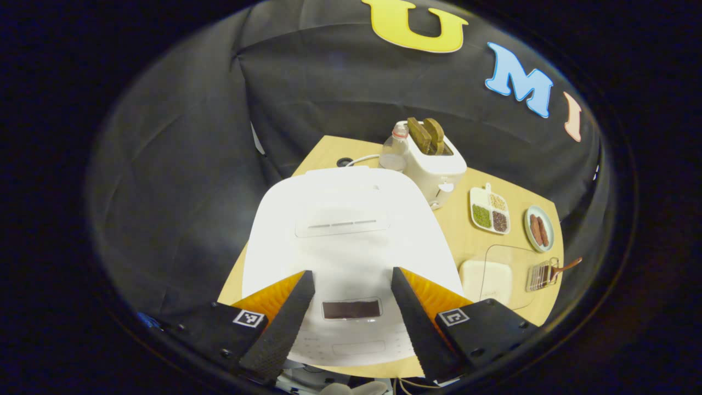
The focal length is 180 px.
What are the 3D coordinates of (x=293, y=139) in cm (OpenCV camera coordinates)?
(-28.0, -32.6, 76.2)

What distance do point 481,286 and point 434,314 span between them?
40.8 cm

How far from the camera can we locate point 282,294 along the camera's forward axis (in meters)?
0.11

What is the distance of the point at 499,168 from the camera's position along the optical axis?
0.63 m

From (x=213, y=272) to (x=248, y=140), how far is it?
828 millimetres

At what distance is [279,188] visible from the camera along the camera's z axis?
0.28m

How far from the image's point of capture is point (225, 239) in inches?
28.54

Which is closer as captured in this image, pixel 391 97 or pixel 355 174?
pixel 355 174

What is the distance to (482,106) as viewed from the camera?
0.43 m

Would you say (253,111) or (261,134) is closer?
(253,111)

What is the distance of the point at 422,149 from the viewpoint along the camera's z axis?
0.38m

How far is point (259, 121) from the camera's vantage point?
68.8 cm

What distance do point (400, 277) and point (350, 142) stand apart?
618mm

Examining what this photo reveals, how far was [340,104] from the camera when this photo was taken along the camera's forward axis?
0.58 metres

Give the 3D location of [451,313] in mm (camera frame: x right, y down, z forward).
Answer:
(57, 74, 67)

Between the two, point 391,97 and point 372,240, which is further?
point 391,97

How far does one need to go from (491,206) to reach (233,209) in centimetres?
110.6
